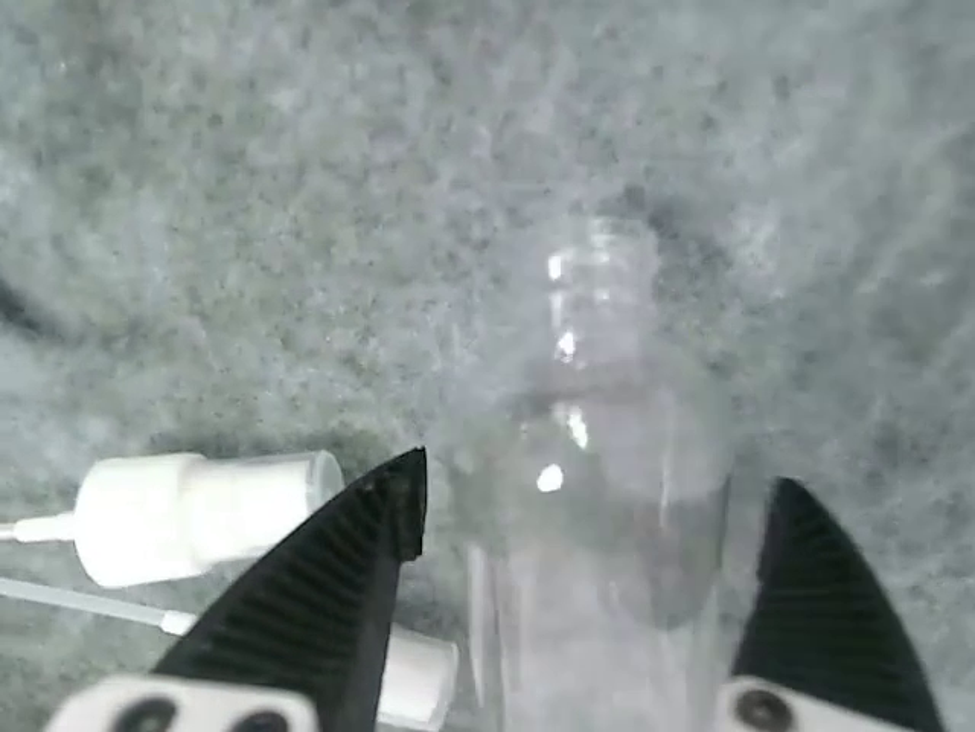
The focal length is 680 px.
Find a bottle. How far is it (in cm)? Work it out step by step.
Pixel: (590, 468)
Opposite edges: (445, 460), (730, 460)
Apparent size = 730 - 445 = 285 px
True size: about 5.6 cm
Depth = focal length * true size / apparent size = 680 * 5.6 / 285 = 13.4 cm
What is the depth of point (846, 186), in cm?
11.3
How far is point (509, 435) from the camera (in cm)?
13.3
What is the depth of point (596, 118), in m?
0.11
